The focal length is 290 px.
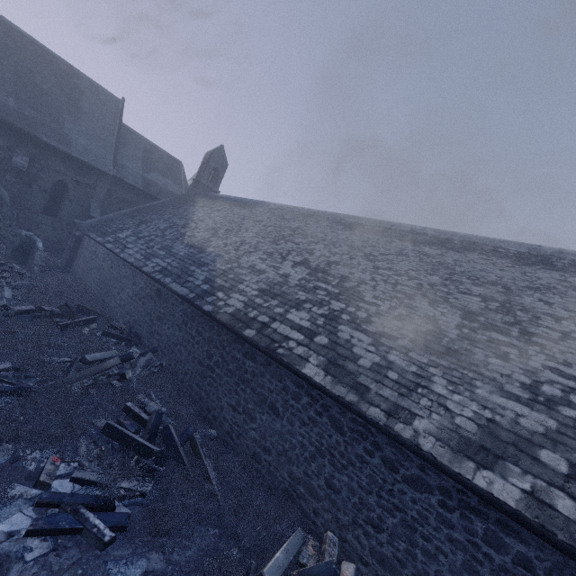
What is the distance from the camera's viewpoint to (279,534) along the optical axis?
5.05 metres

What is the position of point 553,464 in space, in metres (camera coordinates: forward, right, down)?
(4.32, 3.99, 2.65)

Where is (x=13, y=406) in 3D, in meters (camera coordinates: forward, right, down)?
(5.55, -5.29, 2.28)

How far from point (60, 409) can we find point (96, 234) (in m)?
14.3

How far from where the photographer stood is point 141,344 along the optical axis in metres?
11.1

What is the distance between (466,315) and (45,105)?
26018 millimetres

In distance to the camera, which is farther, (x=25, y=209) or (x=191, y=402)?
(x=25, y=209)

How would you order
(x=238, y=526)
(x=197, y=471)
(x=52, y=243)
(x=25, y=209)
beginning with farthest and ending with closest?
(x=52, y=243) > (x=25, y=209) > (x=197, y=471) > (x=238, y=526)

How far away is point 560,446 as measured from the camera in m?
4.51

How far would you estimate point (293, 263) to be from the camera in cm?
1098

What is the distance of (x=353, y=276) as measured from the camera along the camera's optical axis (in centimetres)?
973

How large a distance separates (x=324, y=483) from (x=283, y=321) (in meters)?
3.83

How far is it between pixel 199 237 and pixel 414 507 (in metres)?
13.4

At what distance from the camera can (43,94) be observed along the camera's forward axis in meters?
18.5

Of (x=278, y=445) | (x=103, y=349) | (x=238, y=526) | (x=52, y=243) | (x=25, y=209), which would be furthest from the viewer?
(x=52, y=243)

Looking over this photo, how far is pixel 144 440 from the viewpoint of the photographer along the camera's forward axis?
594cm

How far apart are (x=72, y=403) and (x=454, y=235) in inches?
518

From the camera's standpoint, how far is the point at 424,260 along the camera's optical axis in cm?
1030

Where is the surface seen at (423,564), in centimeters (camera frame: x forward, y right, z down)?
(450, 212, 433)

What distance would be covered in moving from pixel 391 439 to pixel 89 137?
2550 centimetres

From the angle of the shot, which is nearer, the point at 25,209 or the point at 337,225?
the point at 337,225

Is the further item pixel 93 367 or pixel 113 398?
pixel 93 367

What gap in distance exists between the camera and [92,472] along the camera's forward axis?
5.04 meters
